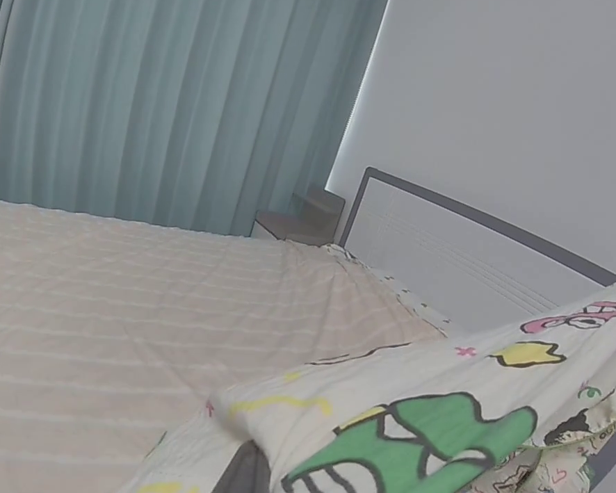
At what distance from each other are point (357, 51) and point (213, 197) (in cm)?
110.5

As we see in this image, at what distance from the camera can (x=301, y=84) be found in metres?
1.776

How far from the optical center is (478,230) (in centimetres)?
119.5

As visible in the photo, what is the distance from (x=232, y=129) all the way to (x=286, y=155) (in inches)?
14.12

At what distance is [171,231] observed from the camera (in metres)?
1.357

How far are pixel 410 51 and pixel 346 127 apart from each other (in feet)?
1.788

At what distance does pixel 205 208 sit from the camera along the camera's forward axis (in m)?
1.775

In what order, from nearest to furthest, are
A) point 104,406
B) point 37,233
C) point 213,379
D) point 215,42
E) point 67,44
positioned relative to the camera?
point 104,406, point 213,379, point 37,233, point 67,44, point 215,42

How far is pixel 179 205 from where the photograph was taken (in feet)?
5.562

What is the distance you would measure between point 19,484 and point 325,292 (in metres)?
0.949

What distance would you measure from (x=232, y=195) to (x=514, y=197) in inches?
50.84

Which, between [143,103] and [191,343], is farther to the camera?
[143,103]

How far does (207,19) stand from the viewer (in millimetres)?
1394

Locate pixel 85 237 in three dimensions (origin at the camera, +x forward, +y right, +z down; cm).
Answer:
(105.0, -72.6, -3.3)

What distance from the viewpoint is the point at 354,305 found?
1079mm

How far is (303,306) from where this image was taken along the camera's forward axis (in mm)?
1092

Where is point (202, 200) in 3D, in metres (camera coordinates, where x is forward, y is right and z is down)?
(1.748, -0.526, -0.233)

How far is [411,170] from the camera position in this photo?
4.963ft

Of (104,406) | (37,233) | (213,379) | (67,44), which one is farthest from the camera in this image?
(67,44)

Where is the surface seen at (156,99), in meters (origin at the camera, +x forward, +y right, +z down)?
(1.435, -0.656, -0.652)

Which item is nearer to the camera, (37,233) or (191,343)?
(191,343)

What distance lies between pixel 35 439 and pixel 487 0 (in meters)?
1.907

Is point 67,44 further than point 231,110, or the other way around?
point 231,110
